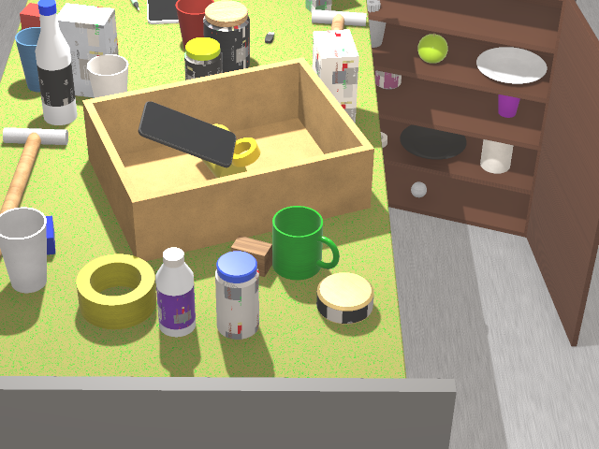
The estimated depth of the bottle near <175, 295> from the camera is 177 centimeters.
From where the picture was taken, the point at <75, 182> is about 211 centimeters away.
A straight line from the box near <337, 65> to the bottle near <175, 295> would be 58 centimeters long.
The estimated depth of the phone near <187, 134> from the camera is 201 centimeters.
